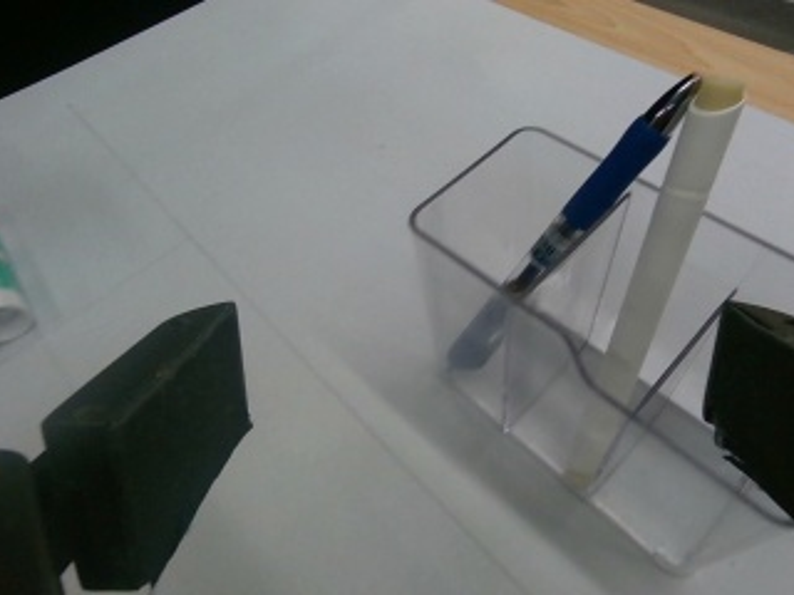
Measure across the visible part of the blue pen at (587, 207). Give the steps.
True size ≈ 13.0 cm
Opposite edges: (456, 367), (697, 75)
Apparent size = √((697 - 456)² + (367 - 75)²) = 379 px
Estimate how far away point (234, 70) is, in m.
0.408
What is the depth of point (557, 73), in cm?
36.9
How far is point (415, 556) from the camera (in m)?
0.206
